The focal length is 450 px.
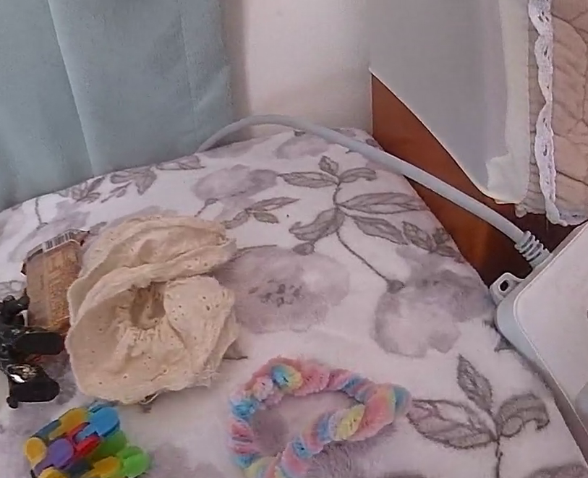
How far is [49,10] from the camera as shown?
0.853ft

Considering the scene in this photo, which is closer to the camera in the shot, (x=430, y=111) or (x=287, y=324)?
(x=287, y=324)

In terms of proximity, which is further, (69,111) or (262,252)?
(69,111)

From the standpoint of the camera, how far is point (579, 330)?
0.176m

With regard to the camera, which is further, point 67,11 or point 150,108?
point 150,108

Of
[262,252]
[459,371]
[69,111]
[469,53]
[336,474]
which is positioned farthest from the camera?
[69,111]

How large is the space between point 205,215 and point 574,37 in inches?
9.58

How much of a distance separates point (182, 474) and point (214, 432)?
0.074ft

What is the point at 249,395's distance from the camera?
0.523 ft

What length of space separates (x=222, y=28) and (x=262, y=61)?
0.052 meters

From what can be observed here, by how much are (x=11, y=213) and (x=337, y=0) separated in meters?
0.330

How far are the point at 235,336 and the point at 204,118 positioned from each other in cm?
23.1

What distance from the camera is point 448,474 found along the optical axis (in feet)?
0.466

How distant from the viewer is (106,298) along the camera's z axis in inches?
7.03

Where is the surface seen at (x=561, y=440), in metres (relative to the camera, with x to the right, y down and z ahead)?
(0.113, 0.075, 0.146)

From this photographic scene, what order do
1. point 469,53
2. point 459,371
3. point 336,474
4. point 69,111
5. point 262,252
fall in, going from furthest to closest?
1. point 69,111
2. point 262,252
3. point 469,53
4. point 459,371
5. point 336,474

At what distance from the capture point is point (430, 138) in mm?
262

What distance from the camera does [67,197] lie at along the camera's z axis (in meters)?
0.344

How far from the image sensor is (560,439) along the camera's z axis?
0.146m

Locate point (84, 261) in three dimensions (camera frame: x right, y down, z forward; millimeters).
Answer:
(-112, 8, 223)

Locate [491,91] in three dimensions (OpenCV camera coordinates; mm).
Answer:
(94, -77, 194)

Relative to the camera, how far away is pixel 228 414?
0.567 feet

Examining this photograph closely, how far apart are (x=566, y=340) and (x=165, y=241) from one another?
19.2cm
